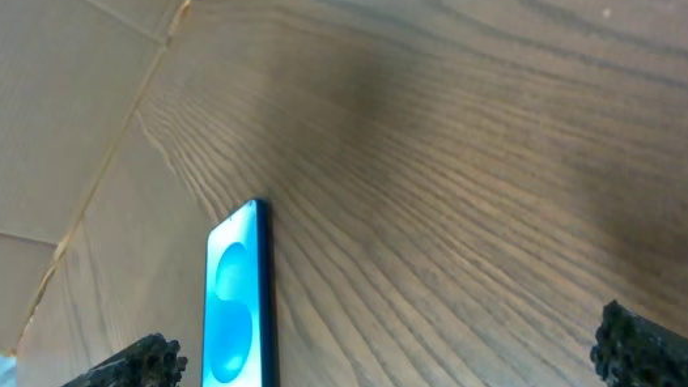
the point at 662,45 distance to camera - 168 millimeters.
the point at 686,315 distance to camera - 133 millimeters.
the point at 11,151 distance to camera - 654 millimeters.
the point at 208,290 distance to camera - 341 millimeters.
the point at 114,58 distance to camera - 679 millimeters.
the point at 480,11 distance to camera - 246 millimeters.
